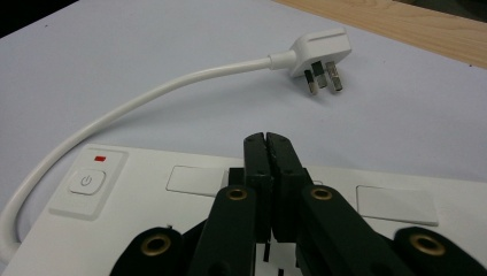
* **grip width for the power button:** 0.5 in
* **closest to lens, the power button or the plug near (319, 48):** The power button
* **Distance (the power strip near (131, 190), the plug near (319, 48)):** 5.4 in
